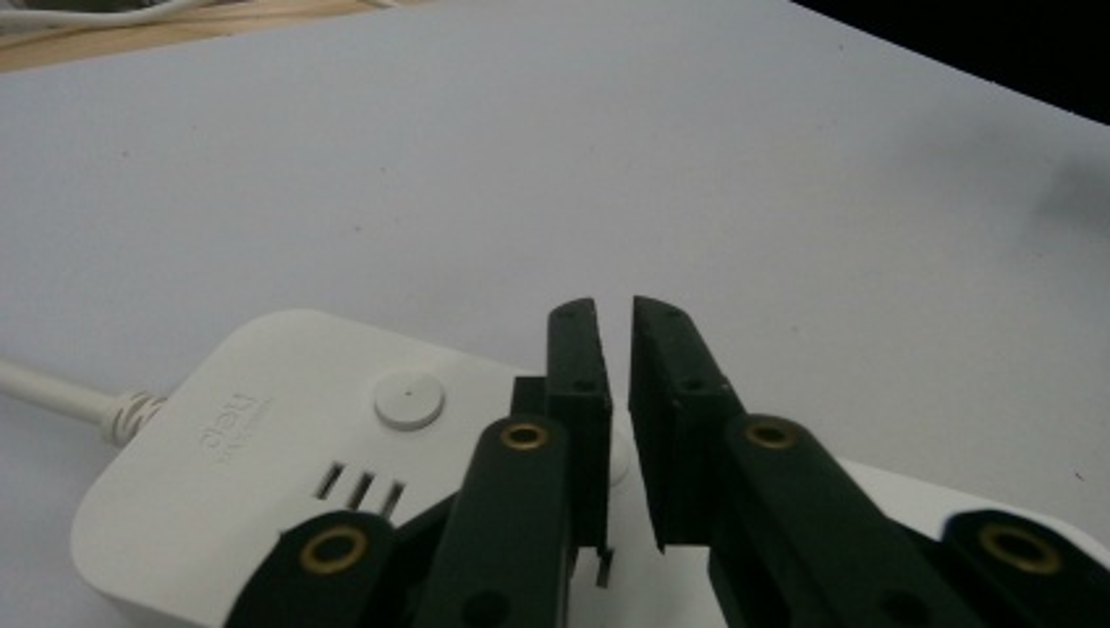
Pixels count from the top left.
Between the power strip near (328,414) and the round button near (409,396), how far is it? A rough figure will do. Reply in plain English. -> About 17 mm.
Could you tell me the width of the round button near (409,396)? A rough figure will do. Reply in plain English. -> Looks like 14 mm.
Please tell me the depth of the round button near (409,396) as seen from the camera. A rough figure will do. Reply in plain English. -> 121 mm from the camera.
